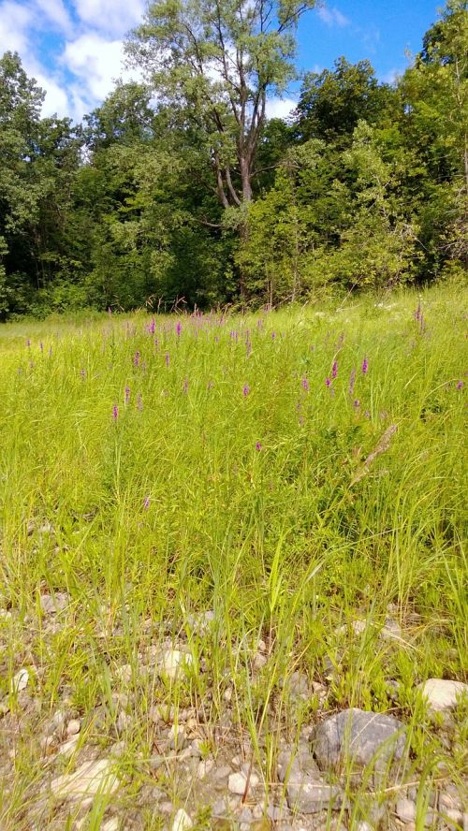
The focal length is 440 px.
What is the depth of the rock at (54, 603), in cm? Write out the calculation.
Edge pixels: (40, 603), (68, 603)
Real span ~ 12.2 cm
Span in the image = 68 - 40 = 28 px
Depth = focal length * real span / span in the image = 440 * 12.2 / 28 = 191.7 cm
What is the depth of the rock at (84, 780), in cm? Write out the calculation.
Edge pixels: (51, 791), (116, 775)
Real span ~ 18.1 cm
Span in the image = sqrt((116 - 51)**2 + (791 - 775)**2) = 67 px
Depth = focal length * real span / span in the image = 440 * 18.1 / 67 = 118.9 cm
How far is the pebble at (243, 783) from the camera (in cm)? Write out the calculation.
Edge pixels: (227, 783), (259, 783)
Real span ~ 8.7 cm
Span in the image = 259 - 227 = 32 px
Depth = focal length * real span / span in the image = 440 * 8.7 / 32 = 119.6 cm
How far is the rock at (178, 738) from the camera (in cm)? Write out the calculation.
Edge pixels: (177, 724), (177, 749)
Real span ~ 7.5 cm
Span in the image = 749 - 724 = 25 px
Depth = focal length * real span / span in the image = 440 * 7.5 / 25 = 132.0 cm
